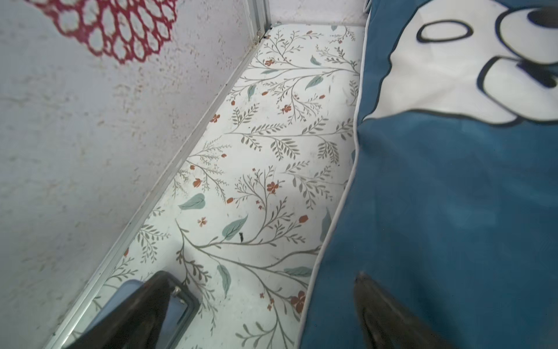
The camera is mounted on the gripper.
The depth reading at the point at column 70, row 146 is 21cm.
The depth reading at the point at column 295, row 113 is 27cm.
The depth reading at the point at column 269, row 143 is 25cm.
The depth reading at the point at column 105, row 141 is 24cm.
